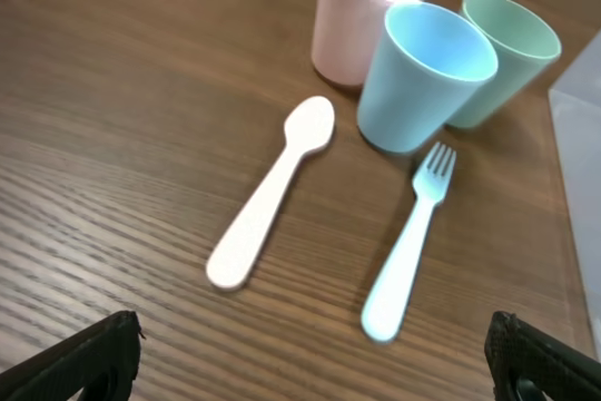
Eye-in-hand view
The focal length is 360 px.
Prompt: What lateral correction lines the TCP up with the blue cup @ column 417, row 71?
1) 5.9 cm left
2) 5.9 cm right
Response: 2) 5.9 cm right

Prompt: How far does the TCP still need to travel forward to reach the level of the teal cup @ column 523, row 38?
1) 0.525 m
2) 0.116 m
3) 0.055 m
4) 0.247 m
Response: 4) 0.247 m

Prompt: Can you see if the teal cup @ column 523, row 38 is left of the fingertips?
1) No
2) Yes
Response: 1) No

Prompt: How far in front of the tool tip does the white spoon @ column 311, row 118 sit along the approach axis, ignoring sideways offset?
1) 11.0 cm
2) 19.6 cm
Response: 2) 19.6 cm

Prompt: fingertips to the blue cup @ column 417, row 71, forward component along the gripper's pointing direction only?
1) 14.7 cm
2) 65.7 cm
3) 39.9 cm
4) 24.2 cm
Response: 1) 14.7 cm

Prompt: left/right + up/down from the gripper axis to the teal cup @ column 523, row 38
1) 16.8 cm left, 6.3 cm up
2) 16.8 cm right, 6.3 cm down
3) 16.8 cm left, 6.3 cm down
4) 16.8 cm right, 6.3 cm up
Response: 4) 16.8 cm right, 6.3 cm up

